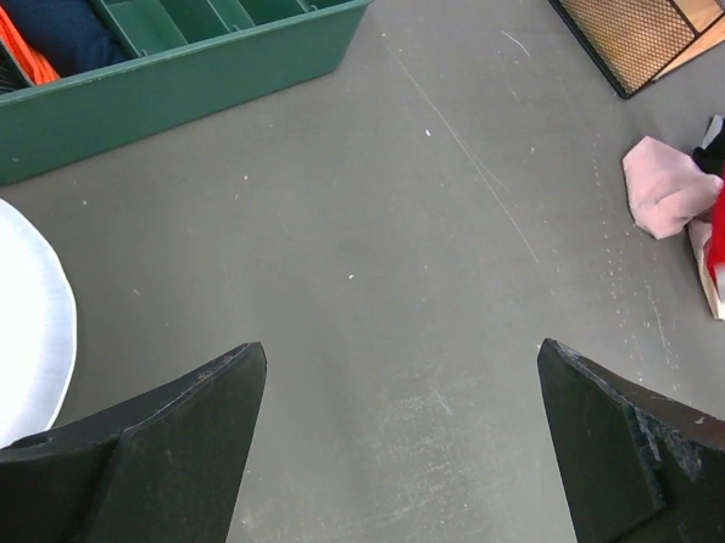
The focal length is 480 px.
> Does the green tray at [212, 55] lie left or right of the jaws?
Left.
> What is the depth value of the green tray?
11.5 inches.
